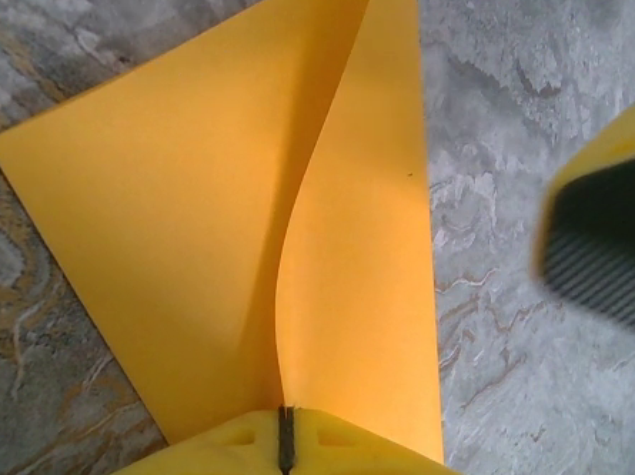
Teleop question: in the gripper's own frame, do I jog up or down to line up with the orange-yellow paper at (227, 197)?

Up.

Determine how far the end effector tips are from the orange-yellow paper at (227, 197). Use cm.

4.2 centimeters.

